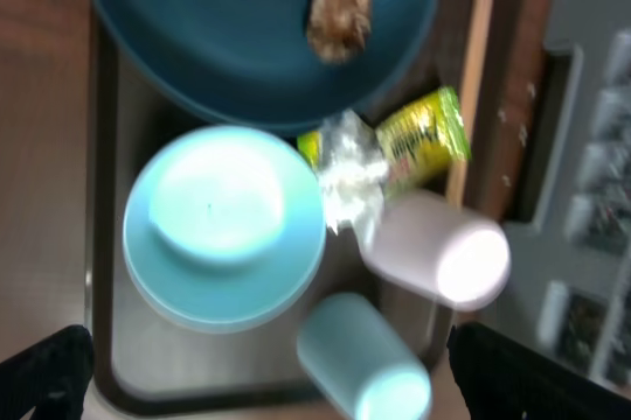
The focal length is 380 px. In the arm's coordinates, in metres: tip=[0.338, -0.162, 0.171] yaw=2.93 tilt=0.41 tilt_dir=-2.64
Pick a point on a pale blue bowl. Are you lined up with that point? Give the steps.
Pale blue bowl: at (221, 284)
Where the gripper would land: (191, 214)
Error right in the picture ≈ 0.017 m
Error up in the picture ≈ -0.045 m
Picture right, in the arm's axes = (cos(yaw), sin(yaw)) = (cos(2.93), sin(2.93)) = (-0.978, 0.210)
Picture up, in the arm's axes = (-sin(yaw), cos(yaw)) = (-0.210, -0.978)
Move = error right × picture right + error up × picture up = 0.017 × (-0.978, 0.210) + (-0.045) × (-0.210, -0.978) = (-0.007, 0.048) m
Target = tip + move = (0.338, -0.162) + (-0.007, 0.048) = (0.331, -0.114) m
Length of the move = √((-0.007)² + 0.048²) = 0.049 m
Lined up (within 0.02 m)? 0.049 ≥ 0.02, so no
